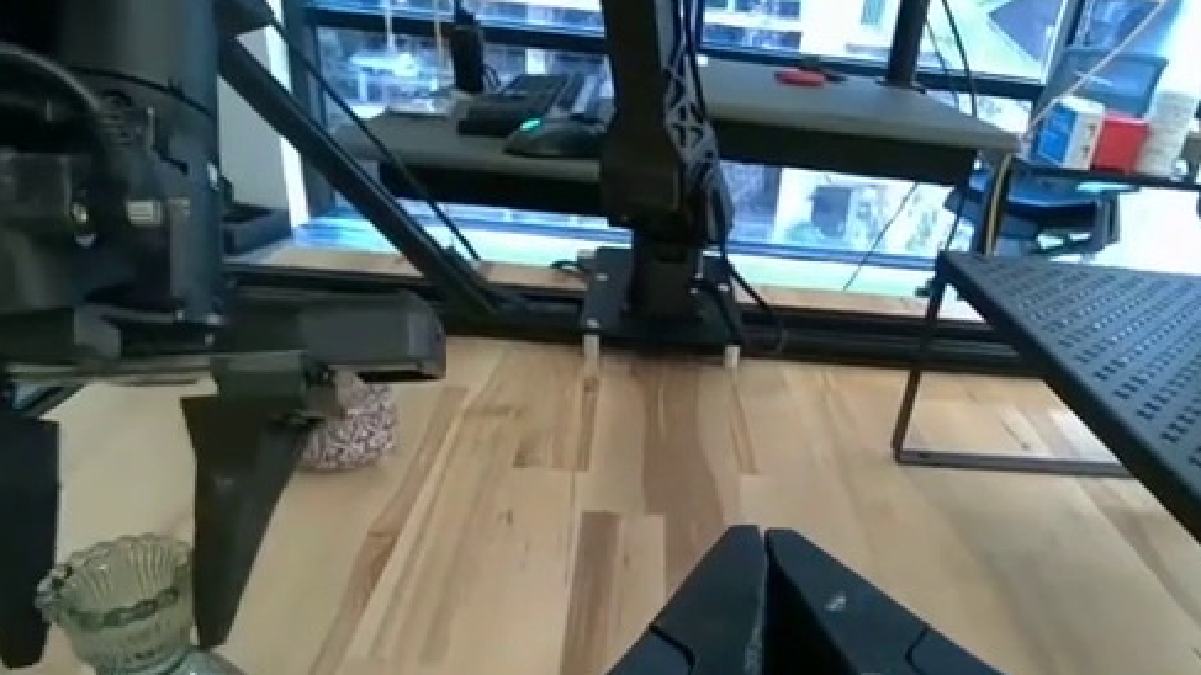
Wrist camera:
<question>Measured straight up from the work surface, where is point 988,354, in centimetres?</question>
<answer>Its height is 1.6 centimeters.</answer>
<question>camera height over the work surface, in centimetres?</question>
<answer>It's 25.2 centimeters up.</answer>
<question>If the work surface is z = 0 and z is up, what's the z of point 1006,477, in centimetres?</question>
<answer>It's 0.0 centimeters up.</answer>
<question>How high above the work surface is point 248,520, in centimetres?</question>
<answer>It's 10.2 centimeters up.</answer>
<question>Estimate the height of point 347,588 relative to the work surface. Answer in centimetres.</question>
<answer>Its height is 0.0 centimeters.</answer>
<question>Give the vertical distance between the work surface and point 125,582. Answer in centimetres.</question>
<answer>It's 8.6 centimeters up.</answer>
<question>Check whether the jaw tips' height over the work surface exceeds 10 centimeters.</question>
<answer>yes</answer>
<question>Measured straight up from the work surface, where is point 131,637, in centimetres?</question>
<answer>It's 7.7 centimeters up.</answer>
